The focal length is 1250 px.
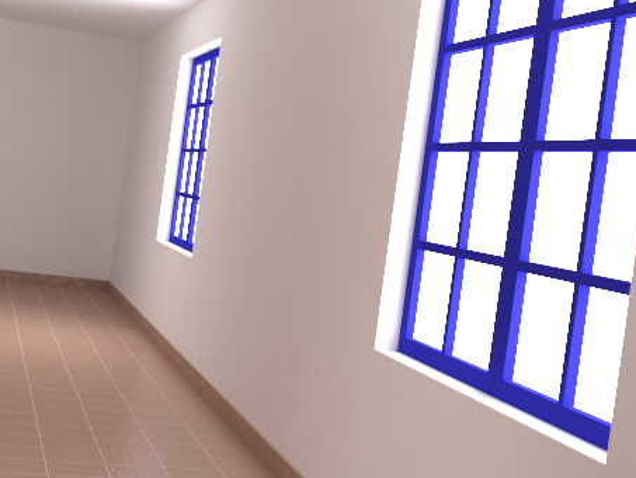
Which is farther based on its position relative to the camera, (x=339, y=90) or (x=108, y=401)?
(x=108, y=401)

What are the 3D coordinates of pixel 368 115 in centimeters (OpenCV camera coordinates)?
(19, -46, 471)

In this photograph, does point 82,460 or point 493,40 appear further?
point 82,460

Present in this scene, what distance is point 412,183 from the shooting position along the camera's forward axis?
14.1 ft

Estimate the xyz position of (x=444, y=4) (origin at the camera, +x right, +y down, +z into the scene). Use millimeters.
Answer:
(438, -810, 4285)

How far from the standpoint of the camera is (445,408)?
3.60m

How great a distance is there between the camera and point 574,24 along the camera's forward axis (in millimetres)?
3274

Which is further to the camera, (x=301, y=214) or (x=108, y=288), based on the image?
(x=108, y=288)

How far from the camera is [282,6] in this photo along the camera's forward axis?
253 inches

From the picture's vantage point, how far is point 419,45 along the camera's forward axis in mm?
4271

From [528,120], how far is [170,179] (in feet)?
21.5

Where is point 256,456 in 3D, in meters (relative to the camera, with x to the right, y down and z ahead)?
(-0.28, 0.99, 5.72)

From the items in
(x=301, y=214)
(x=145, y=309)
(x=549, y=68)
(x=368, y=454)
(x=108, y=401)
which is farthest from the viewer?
(x=145, y=309)

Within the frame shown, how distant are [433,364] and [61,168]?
909 cm

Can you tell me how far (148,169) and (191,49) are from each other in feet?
5.99

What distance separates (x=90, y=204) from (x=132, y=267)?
1.83m

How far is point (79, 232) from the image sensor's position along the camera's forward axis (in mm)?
12612

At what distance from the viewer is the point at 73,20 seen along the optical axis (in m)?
11.6

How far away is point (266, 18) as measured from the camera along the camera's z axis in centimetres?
680

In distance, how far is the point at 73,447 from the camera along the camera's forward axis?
5.46 metres

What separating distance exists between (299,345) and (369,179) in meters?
0.98

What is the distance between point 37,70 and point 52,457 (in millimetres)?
7789

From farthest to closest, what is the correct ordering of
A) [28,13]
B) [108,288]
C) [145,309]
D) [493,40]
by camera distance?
[108,288] → [28,13] → [145,309] → [493,40]
